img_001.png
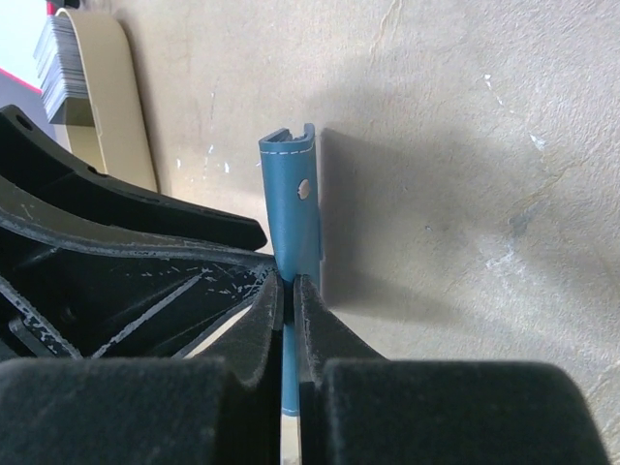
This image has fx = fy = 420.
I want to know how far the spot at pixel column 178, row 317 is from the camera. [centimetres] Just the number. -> 16
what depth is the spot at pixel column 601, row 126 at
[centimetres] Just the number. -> 12
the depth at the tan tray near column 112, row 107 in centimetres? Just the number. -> 33
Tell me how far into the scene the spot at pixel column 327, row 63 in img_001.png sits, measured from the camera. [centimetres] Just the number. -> 20
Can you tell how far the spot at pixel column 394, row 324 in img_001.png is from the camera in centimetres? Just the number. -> 20
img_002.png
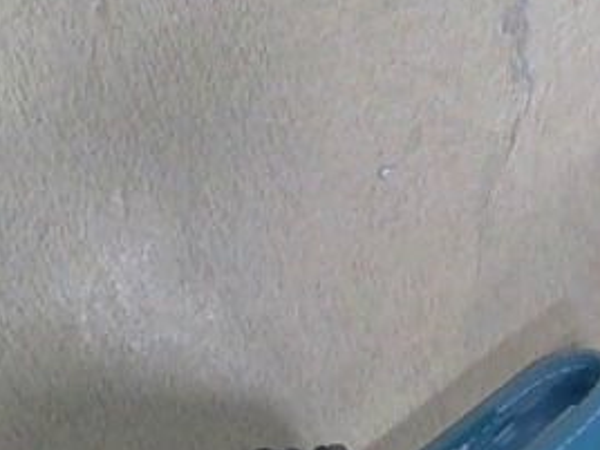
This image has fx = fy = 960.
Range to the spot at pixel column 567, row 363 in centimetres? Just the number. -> 18
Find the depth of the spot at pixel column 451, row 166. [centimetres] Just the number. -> 16
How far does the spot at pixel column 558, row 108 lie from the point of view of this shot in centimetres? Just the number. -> 17
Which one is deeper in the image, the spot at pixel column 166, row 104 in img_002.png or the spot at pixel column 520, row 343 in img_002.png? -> spot at pixel column 520, row 343 in img_002.png
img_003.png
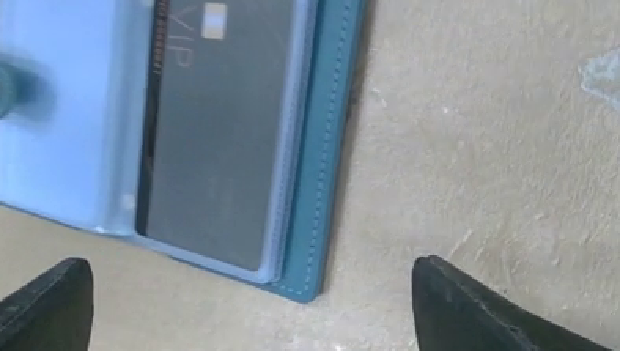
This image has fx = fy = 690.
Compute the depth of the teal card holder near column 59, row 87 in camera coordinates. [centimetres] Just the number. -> 25
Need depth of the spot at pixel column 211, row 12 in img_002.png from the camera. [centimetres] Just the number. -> 14
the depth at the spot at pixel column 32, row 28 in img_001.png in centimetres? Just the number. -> 44
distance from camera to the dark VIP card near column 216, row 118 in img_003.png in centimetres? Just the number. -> 22
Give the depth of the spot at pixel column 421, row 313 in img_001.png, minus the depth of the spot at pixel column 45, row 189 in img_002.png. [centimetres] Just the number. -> 6
